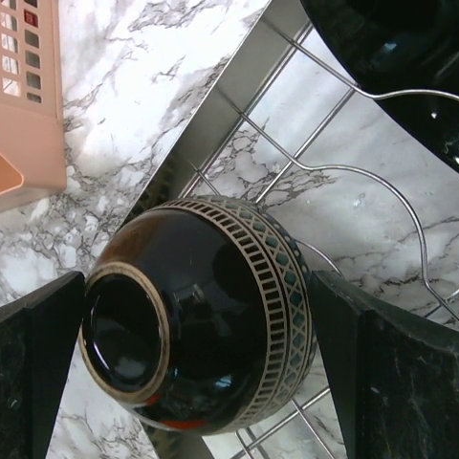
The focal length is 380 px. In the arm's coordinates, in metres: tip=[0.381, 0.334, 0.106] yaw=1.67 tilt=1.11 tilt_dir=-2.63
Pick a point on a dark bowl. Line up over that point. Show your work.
Dark bowl: at (455, 47)
Where the gripper would land: (196, 277)
Offset right in the picture ≈ 0.089 m
Offset up in the picture ≈ 0.074 m
Picture right, in the arm's axes = (cos(yaw), sin(yaw)) = (cos(1.67), sin(1.67)) = (-0.099, 0.995)
Picture up, in the arm's axes = (-sin(yaw), cos(yaw)) = (-0.995, -0.099)
Move = offset right · picture right + offset up · picture up = 0.089 · (-0.099, 0.995) + 0.074 · (-0.995, -0.099) = (-0.082, 0.081) m
Target = tip + move = (0.381, 0.334) + (-0.082, 0.081) = (0.299, 0.415) m
Distance to move = √((-0.082)² + 0.081²) = 0.115 m
Lined up before the move (within 0.02 m)? 0.115 ≥ 0.02, so no
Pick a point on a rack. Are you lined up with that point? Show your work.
Rack: at (251, 444)
Where the gripper would land: (196, 277)
Offset right in the picture ≈ -0.035 m (measured in the arm's xy plane; from this camera angle, the point appears right of the landing spot)
Offset up in the picture ≈ -0.107 m
Picture right, in the arm's axes = (cos(yaw), sin(yaw)) = (cos(1.67), sin(1.67)) = (-0.099, 0.995)
Picture up, in the arm's axes = (-sin(yaw), cos(yaw)) = (-0.995, -0.099)
Move = offset right · picture right + offset up · picture up = -0.035 · (-0.099, 0.995) + (-0.107) · (-0.995, -0.099) = (0.110, -0.024) m
Target = tip + move = (0.381, 0.334) + (0.110, -0.024) = (0.491, 0.310) m
Distance to move = √(0.110² + (-0.024)²) = 0.113 m
Lined up (within 0.02 m)? 0.113 ≥ 0.02, so no
